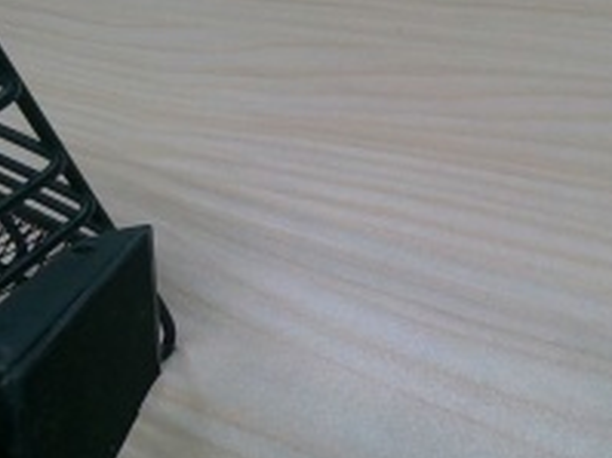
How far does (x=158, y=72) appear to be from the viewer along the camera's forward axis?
274mm

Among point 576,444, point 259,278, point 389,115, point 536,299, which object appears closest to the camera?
point 576,444

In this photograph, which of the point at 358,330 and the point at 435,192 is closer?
the point at 358,330

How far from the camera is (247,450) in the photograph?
143mm

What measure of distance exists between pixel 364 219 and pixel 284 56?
10.4cm

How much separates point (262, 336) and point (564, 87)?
12.5cm

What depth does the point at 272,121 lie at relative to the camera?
230 mm

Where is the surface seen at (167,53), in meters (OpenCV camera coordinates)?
(-0.058, -0.074, 0.285)

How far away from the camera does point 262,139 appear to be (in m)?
0.223

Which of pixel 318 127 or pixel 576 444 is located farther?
pixel 318 127

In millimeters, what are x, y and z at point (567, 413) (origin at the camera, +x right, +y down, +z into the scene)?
(53, 37, 132)

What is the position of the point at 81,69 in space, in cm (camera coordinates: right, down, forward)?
(-9.5, -6.8, 29.0)

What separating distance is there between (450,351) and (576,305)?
0.031 meters

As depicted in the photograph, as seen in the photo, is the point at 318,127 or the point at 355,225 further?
the point at 318,127

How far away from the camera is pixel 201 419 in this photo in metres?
0.151

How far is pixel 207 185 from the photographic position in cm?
21.1

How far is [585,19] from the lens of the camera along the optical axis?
23.5cm

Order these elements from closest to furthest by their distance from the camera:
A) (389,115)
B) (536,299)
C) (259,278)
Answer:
(536,299)
(259,278)
(389,115)

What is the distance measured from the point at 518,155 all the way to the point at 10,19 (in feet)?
0.924

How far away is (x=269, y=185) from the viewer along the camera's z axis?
8.06 inches

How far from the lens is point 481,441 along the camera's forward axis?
0.434 ft

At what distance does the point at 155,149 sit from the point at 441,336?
0.127 metres

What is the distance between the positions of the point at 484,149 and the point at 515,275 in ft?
0.164
